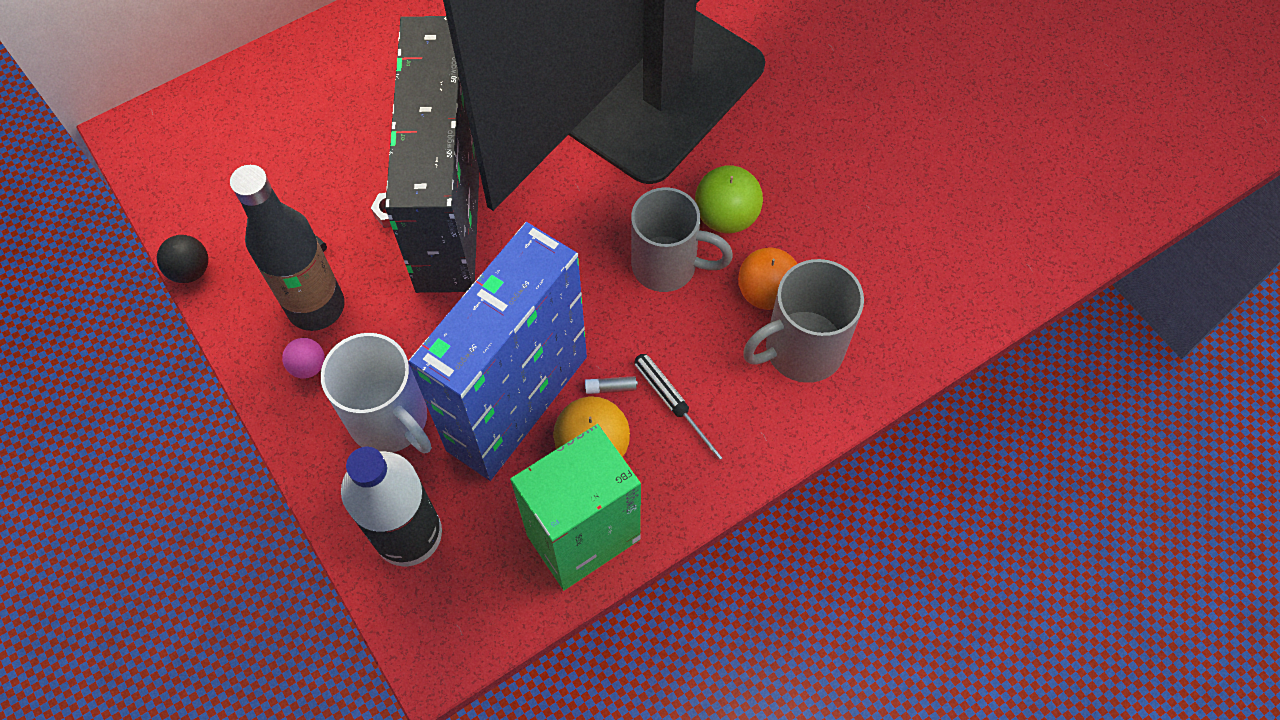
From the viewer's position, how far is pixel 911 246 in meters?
1.246

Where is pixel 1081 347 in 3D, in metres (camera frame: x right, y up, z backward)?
(0.831, 0.024, -2.244)

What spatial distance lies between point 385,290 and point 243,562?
1.038 metres

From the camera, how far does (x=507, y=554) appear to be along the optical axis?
1.109 meters

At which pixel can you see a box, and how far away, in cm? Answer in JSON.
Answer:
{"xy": [579, 506], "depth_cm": 95.3}

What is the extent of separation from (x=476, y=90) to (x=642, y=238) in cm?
22.4

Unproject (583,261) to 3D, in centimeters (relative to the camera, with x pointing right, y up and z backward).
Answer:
(-5.9, 10.2, -123.7)

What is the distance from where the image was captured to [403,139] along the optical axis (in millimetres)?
1101

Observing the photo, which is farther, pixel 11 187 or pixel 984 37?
pixel 11 187

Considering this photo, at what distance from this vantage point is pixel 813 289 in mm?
1165

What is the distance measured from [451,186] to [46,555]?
4.608ft

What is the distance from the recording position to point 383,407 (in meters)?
1.056

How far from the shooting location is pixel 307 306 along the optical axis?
1156 millimetres

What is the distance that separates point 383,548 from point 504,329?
238 mm

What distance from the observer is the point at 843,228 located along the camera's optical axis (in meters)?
1.255

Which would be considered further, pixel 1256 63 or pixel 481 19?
pixel 1256 63

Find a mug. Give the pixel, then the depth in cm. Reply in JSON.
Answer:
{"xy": [815, 309], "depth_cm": 120.1}

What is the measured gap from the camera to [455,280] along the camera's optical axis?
3.930ft

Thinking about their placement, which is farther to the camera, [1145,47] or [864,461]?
[864,461]
